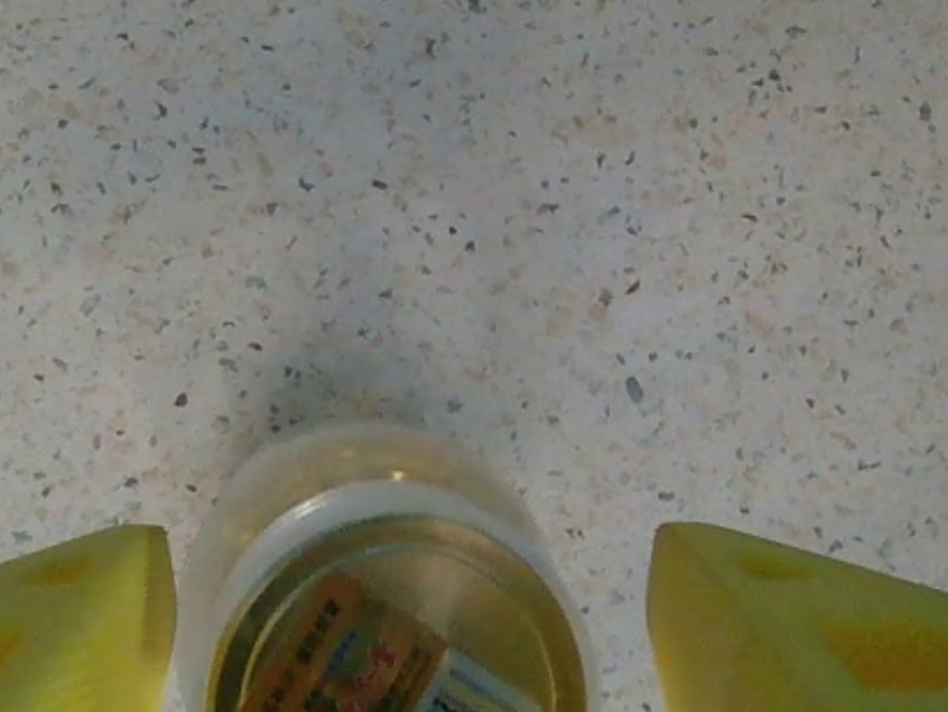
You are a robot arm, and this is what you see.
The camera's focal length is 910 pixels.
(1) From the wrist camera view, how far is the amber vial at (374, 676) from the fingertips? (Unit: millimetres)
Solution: 12 mm
